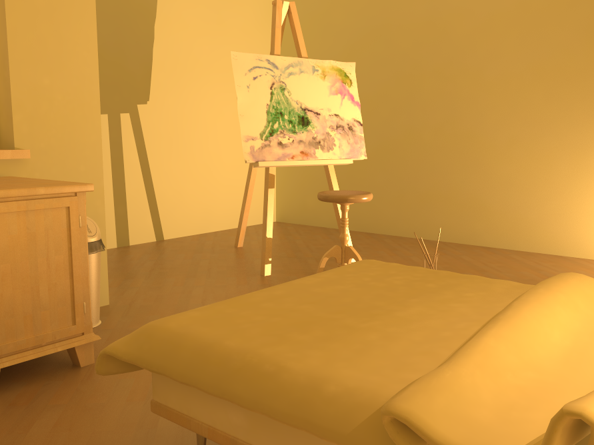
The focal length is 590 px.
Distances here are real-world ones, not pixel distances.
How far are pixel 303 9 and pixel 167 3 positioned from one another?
145cm

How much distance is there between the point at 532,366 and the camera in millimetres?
1213

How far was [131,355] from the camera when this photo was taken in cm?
145

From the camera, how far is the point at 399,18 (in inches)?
204

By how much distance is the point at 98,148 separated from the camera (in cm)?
303

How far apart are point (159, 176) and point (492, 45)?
2928 mm

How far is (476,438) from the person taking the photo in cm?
94

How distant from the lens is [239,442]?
135 cm

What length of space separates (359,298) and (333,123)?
263cm

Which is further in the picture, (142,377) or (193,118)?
(193,118)

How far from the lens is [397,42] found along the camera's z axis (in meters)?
5.23

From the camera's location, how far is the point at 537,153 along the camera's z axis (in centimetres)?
460

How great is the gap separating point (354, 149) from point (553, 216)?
1641 millimetres

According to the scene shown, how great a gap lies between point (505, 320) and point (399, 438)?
19.2 inches

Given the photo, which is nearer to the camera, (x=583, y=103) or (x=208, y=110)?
(x=583, y=103)

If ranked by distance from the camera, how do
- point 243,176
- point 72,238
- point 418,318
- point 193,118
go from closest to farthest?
point 418,318 < point 72,238 < point 193,118 < point 243,176

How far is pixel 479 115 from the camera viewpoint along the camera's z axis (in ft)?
15.9

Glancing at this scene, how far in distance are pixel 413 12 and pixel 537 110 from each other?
1.38 m

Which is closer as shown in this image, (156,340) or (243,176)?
(156,340)

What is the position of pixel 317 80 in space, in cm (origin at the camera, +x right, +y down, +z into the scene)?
(14, -99, 417)

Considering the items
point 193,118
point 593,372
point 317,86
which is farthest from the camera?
point 193,118

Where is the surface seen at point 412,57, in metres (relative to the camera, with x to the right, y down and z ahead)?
(1.00, -1.43, 5.16)

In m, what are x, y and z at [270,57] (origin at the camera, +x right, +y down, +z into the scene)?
(-0.18, -1.10, 3.95)
